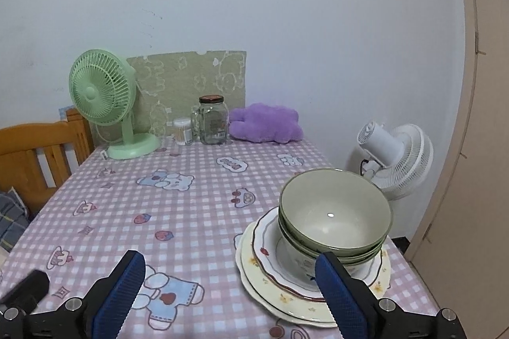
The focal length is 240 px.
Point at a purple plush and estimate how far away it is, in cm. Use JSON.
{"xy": [258, 122], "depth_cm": 71.3}
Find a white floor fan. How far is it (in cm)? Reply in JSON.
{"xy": [401, 154], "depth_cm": 65.4}
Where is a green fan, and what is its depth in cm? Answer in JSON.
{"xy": [103, 86], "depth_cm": 49.9}
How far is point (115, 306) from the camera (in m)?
0.08
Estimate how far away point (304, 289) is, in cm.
24.1
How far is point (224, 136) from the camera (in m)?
0.72
